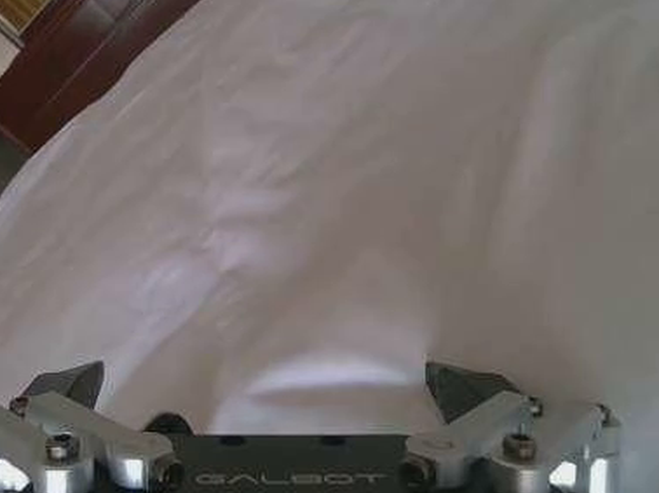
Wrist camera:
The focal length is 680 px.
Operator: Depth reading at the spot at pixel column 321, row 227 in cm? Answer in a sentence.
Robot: The depth of the spot at pixel column 321, row 227 is 33.7 cm.
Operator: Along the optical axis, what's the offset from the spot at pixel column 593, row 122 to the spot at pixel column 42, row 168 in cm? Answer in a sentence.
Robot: The spot at pixel column 42, row 168 sits deeper in the scene than the spot at pixel column 593, row 122, by 106.0 cm.
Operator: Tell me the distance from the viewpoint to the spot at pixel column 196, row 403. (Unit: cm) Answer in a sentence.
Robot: The estimated depth of the spot at pixel column 196, row 403 from the camera is 31.2 cm.
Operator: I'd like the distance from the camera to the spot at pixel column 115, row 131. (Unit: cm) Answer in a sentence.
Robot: The distance between the lens and the spot at pixel column 115, row 131 is 87.7 cm.
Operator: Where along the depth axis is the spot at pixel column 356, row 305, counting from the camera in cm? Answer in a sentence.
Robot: The spot at pixel column 356, row 305 lies at roughly 24.4 cm from the camera.
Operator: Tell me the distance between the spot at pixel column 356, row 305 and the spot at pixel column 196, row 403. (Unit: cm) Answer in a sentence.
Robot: The vector from the spot at pixel column 356, row 305 to the spot at pixel column 196, row 403 has a length of 11.1 cm.
